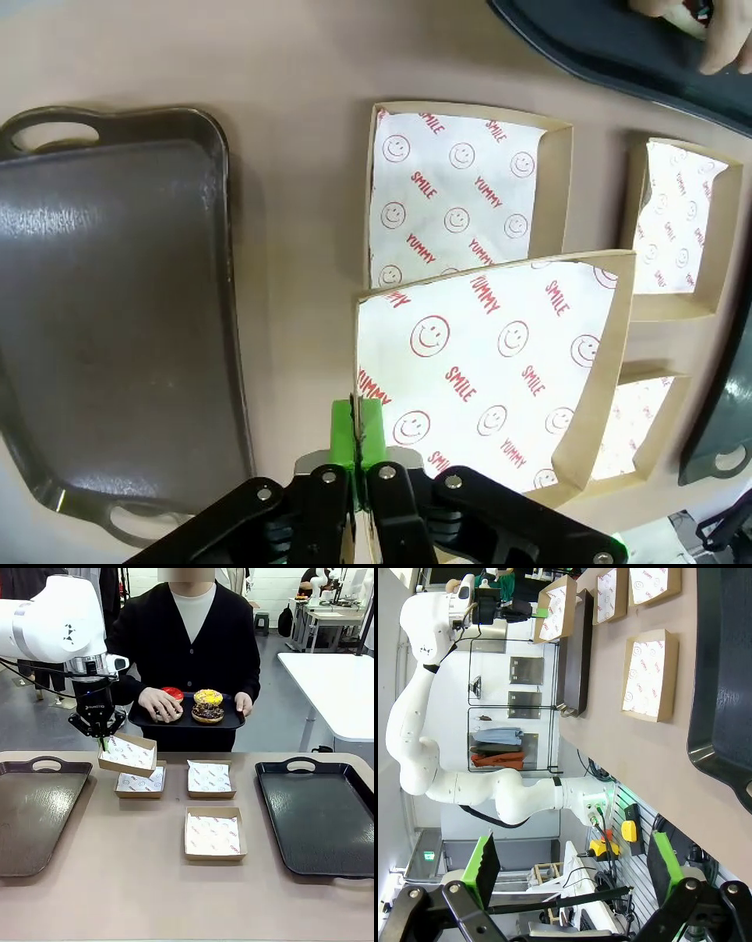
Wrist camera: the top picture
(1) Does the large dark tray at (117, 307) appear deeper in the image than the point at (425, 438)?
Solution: Yep
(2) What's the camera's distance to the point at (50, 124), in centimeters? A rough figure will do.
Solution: 23
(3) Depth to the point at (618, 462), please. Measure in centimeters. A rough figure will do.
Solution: 39
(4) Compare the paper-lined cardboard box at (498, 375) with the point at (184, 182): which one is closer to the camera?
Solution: paper-lined cardboard box at (498, 375)
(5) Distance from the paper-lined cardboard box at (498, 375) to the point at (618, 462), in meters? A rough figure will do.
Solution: 0.34
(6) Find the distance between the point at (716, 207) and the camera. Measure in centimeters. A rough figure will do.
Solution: 29
